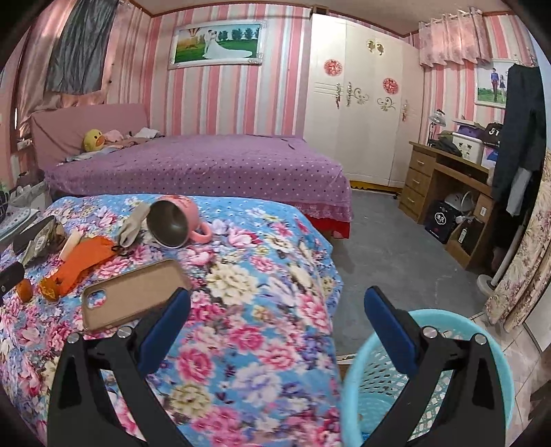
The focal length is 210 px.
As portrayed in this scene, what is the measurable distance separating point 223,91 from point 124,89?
4.581ft

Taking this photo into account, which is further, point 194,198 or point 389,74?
point 389,74

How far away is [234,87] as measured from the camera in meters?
2.35

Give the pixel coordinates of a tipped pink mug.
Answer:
(179, 220)

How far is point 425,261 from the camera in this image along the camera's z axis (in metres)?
1.17

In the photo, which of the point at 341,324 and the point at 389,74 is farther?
the point at 389,74

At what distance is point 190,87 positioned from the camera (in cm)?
228.5

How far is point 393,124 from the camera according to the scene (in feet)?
6.84

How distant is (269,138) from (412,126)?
1.86 meters

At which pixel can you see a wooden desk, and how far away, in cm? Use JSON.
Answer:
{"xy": [448, 193], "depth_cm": 150.2}

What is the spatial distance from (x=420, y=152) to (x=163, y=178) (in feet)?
6.97

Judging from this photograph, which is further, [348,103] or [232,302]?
[348,103]

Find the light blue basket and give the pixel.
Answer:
(379, 385)

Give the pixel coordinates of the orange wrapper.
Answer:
(83, 265)

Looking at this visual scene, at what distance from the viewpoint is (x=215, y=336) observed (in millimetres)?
178

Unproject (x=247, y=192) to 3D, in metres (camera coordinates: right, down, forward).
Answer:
(-0.136, -0.157, 0.981)

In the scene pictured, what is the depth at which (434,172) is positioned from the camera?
1.46 metres

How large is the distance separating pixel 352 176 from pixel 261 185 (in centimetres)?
178.2

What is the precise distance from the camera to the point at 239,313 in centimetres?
20.7

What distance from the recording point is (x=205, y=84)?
2.29 metres

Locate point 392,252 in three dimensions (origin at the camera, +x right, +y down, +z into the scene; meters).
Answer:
(0.772, 0.175, 1.253)
